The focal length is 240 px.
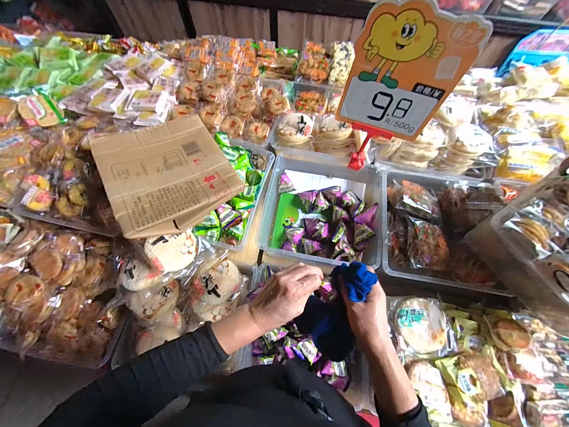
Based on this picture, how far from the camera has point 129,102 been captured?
675mm

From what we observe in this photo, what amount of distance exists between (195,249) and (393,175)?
0.554 metres

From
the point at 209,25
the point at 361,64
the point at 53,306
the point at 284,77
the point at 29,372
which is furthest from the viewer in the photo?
the point at 209,25

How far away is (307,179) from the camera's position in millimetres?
752

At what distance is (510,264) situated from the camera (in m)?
0.480

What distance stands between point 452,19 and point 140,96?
0.738m

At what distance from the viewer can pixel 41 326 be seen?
1.875ft

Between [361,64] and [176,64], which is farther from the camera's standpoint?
[176,64]

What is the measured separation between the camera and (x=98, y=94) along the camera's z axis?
2.259 ft

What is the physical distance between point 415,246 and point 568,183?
260 millimetres

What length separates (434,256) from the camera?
1.832 ft

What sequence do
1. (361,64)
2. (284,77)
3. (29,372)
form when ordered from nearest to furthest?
1. (361,64)
2. (284,77)
3. (29,372)

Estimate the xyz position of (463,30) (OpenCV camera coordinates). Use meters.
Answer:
(0.291, -0.297, 0.395)

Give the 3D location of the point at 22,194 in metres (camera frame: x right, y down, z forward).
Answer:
(-0.648, -0.047, 0.600)

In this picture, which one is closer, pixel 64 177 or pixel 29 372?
pixel 64 177

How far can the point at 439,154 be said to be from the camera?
2.247ft

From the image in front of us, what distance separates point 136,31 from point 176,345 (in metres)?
2.147

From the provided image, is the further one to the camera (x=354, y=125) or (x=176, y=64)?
(x=176, y=64)

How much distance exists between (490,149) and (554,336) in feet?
1.484

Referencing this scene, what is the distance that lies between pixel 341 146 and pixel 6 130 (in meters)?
0.897

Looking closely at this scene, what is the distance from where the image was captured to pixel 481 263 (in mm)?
559

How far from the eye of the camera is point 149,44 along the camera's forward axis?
1.023 metres

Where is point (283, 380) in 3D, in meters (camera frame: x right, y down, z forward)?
(-0.001, 0.225, 0.326)
